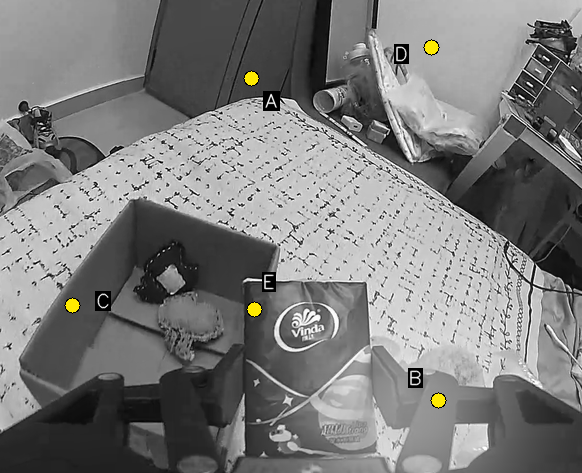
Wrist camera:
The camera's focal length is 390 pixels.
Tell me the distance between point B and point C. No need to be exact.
281mm
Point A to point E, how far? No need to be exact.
1399mm
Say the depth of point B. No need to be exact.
81mm
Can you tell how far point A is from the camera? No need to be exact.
1377mm
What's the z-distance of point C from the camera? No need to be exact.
266mm
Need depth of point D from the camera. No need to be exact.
1019mm
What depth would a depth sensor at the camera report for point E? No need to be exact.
139mm
